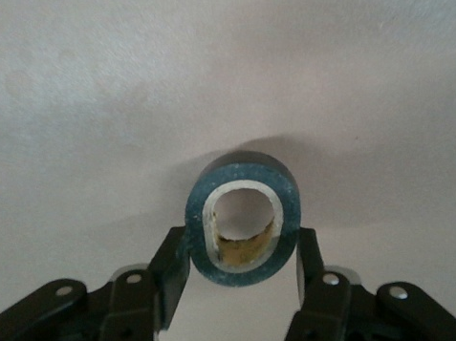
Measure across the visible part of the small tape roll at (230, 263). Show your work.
Physical size ≈ 4.7 cm
Edge pixels: (185, 219), (299, 219)
Size in pixels = 299 - 185 = 114 px
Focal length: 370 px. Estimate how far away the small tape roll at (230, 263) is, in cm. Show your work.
Depth = focal length × physical size / size in pixels = 370 × 4.7 / 114 = 15.3 cm
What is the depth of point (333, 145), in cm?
18.0
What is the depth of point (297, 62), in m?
0.172
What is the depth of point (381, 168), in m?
0.182
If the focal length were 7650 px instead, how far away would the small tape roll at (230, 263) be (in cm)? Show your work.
Depth = focal length × physical size / size in pixels = 7650 × 4.7 / 114 = 315.4 cm
